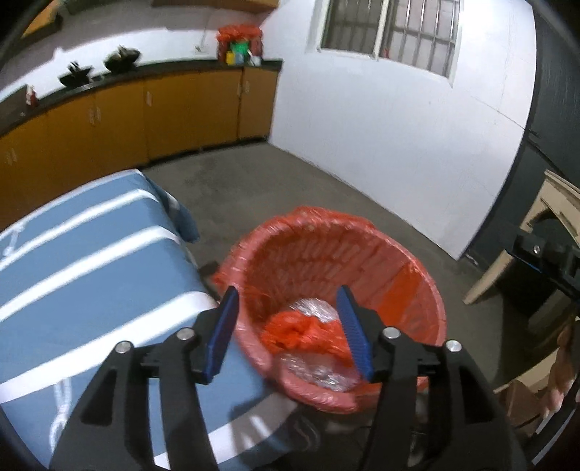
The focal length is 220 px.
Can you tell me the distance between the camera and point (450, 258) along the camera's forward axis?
1.121 m

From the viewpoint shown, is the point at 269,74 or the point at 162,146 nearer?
the point at 162,146

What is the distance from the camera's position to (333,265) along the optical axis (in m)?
0.391

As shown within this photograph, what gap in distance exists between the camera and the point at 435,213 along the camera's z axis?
45.83 inches

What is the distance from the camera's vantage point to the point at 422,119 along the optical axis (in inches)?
39.29

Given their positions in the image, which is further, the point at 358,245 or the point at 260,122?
the point at 260,122

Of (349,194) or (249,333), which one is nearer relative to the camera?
(249,333)

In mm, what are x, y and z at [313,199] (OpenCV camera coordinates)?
(154, -236, 1378)

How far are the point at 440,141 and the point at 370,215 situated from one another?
0.656m

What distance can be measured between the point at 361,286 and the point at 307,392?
0.269 meters

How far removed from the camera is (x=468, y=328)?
28.96 inches

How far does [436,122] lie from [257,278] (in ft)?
4.300

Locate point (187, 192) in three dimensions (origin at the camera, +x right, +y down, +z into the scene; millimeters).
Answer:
(-620, -273, 1249)

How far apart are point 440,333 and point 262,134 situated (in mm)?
2123

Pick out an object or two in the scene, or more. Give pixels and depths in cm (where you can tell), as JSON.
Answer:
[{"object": "grey floor", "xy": [275, 188], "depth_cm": 140.6}, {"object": "trash basket", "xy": [413, 289], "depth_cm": 29.7}, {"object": "red plastic bag", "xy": [290, 232], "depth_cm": 32.0}, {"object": "barred window", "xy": [391, 33]}]

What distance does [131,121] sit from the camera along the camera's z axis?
1091mm

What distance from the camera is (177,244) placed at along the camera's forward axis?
275 millimetres

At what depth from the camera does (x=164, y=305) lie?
19.3cm
